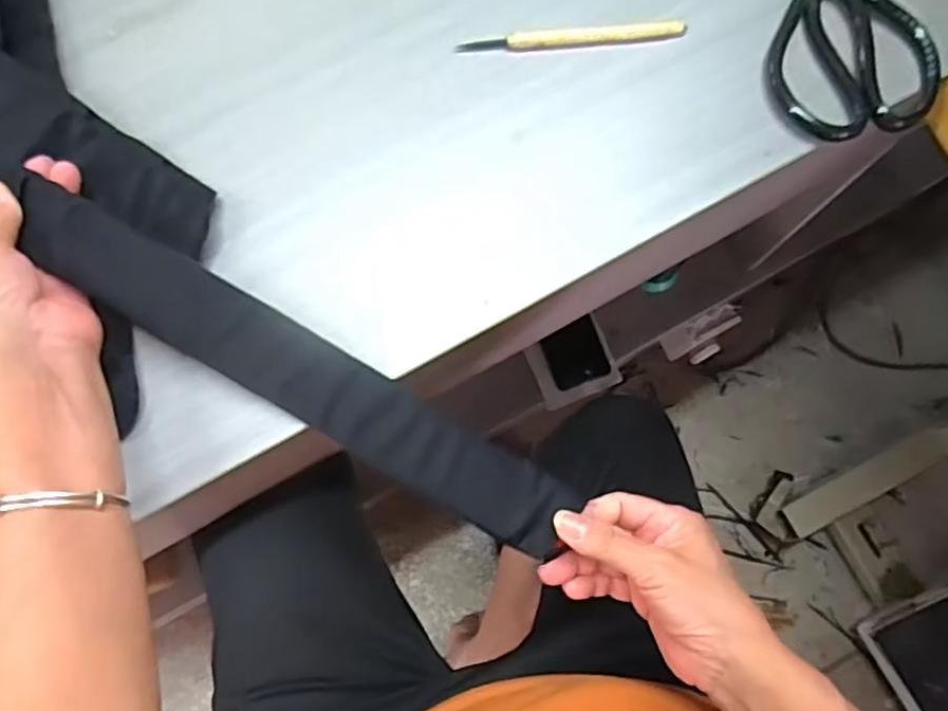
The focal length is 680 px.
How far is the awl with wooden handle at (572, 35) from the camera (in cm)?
44.1
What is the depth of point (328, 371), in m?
0.391
